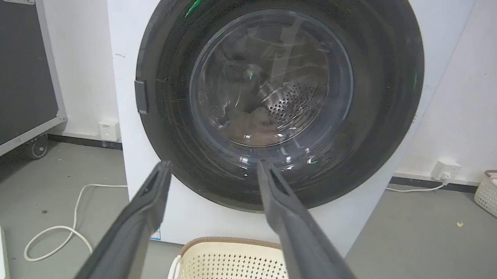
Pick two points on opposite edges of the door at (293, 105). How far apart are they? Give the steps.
Actual size ~ 46.7 cm
Edges: (146, 105), (417, 105)
Size in pixels = 417 - 146 = 271 px
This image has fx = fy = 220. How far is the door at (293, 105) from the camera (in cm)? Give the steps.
Depth = focal length * actual size / size in pixels = 220 * 46.7 / 271 = 37.9 cm
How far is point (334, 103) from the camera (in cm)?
42.9
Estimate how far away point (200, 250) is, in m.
0.52
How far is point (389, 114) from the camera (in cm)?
36.1
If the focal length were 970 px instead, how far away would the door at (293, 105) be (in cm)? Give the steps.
Depth = focal length * actual size / size in pixels = 970 * 46.7 / 271 = 167.2 cm
